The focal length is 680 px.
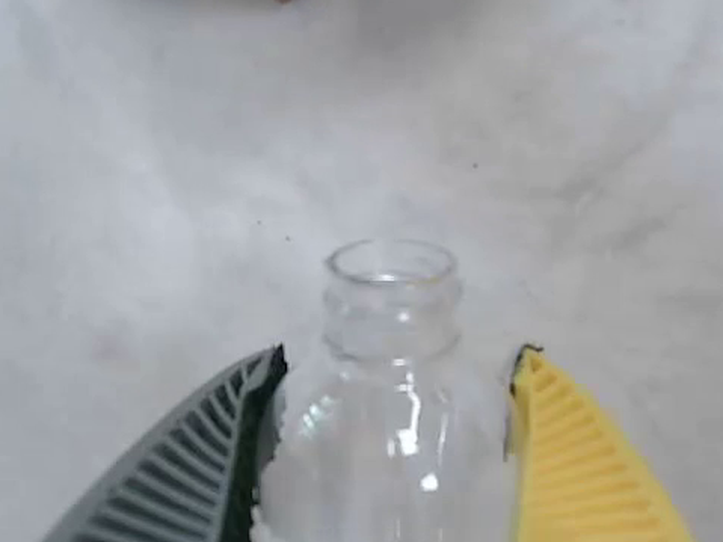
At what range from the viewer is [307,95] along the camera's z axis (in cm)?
16.1

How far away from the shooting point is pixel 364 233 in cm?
15.8

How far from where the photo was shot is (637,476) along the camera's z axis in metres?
0.10

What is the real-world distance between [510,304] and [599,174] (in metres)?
0.03

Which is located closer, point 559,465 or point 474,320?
point 559,465

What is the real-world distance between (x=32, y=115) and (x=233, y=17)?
5.8 centimetres

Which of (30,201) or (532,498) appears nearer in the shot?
(532,498)

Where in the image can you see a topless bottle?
(391,296)

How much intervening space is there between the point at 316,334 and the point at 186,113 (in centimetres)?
6.3

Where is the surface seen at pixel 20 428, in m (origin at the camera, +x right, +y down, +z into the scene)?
(-0.086, 0.039, 0.172)

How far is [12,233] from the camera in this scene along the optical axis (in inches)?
6.85

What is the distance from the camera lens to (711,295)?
0.14 m

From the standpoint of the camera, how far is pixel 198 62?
0.17m

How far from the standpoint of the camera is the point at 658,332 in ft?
0.48

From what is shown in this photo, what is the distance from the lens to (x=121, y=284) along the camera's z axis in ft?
0.55

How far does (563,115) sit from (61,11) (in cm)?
12.7

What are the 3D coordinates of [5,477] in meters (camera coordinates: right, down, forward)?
(-0.090, 0.052, 0.173)
